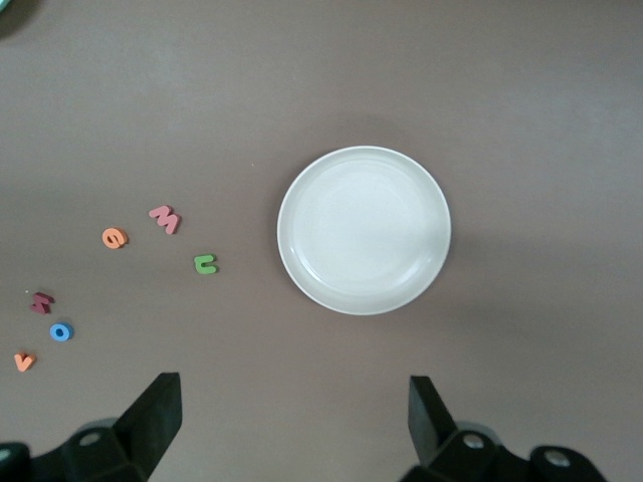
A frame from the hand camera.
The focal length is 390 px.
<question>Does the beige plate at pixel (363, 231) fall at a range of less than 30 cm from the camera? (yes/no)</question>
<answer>No.</answer>
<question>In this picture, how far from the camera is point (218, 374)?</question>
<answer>52 cm.</answer>
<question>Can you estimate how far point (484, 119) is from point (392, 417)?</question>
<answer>40 cm.</answer>
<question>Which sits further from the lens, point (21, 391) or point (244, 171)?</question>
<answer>Point (21, 391).</answer>
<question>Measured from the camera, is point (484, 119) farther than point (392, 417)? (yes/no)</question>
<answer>No.</answer>
